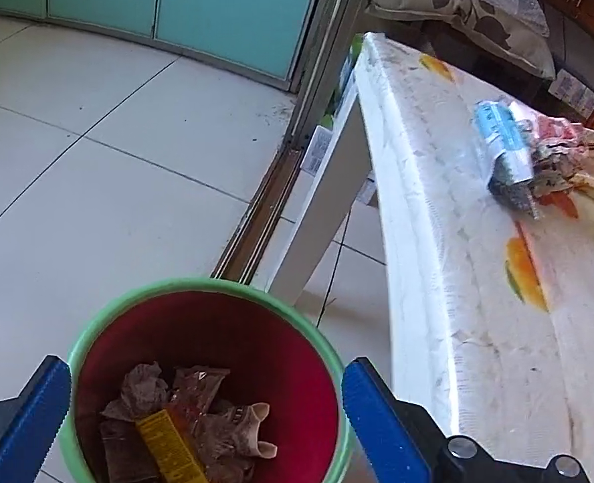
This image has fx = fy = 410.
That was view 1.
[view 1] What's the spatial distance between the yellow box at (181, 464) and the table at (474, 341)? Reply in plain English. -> About 14 inches, straight-line.
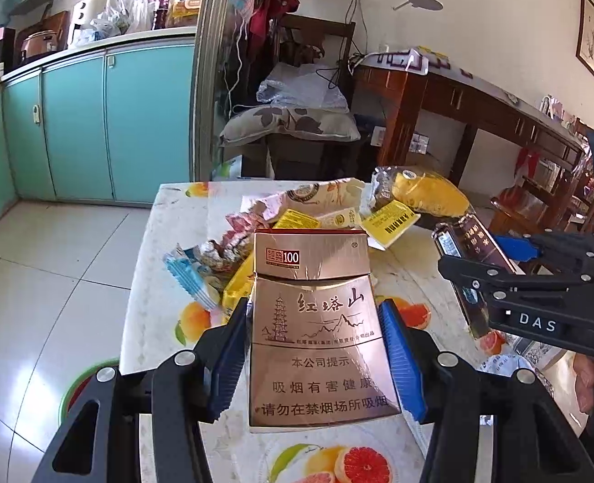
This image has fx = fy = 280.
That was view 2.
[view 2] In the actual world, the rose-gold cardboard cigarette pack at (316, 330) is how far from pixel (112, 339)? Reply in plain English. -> I get 31 inches.
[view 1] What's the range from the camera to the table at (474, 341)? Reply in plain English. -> 7 inches.
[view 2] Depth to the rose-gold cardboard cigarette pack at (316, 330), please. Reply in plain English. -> Approximately 4 inches.
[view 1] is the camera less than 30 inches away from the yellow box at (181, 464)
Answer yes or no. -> yes
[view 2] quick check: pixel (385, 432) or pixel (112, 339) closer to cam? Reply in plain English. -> Pixel (385, 432).
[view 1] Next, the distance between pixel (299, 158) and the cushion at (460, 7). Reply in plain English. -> Close to 21 inches.
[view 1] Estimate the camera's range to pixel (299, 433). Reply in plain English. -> The camera is 16 inches from pixel (299, 433).
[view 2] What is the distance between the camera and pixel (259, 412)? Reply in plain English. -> 3 inches from the camera.
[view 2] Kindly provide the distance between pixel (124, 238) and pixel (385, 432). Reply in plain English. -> It comes to 44 inches.
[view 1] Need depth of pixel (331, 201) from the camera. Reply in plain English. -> About 20 inches from the camera.
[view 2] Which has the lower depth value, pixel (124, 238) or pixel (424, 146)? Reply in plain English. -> Should be pixel (124, 238).
